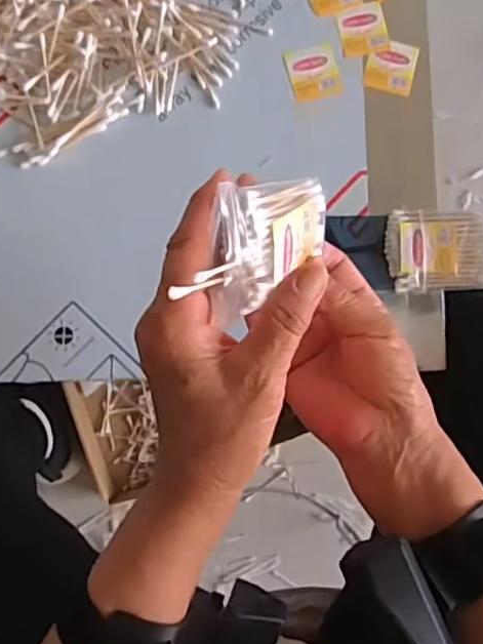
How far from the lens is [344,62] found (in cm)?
52.0

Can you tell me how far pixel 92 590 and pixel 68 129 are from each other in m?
0.341

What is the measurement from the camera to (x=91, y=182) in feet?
1.678

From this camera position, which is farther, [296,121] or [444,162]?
[444,162]

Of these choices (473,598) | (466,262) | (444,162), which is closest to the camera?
(473,598)

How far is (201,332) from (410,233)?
273mm

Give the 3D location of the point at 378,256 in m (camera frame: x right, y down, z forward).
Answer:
(0.107, -0.051, 0.500)

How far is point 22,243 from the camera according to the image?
1.665 feet

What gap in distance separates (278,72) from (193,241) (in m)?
0.291

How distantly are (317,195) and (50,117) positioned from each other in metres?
0.257

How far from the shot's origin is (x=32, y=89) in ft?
1.618

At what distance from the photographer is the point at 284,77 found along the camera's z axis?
51.7 cm

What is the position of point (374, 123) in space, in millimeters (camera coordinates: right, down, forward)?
(107, -160, 519)

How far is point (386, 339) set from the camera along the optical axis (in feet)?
1.096

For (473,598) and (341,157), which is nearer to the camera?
(473,598)

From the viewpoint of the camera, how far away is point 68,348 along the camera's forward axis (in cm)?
48.8

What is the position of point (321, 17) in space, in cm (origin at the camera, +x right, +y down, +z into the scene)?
(6.5, -24.5, 52.2)

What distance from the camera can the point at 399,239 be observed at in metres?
0.496

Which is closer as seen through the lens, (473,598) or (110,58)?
(473,598)

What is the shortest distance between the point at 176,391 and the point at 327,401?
102 mm

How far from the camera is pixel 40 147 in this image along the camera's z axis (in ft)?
1.615

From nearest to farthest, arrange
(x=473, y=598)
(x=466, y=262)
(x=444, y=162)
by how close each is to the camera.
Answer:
(x=473, y=598) → (x=466, y=262) → (x=444, y=162)

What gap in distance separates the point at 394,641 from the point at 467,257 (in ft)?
0.969
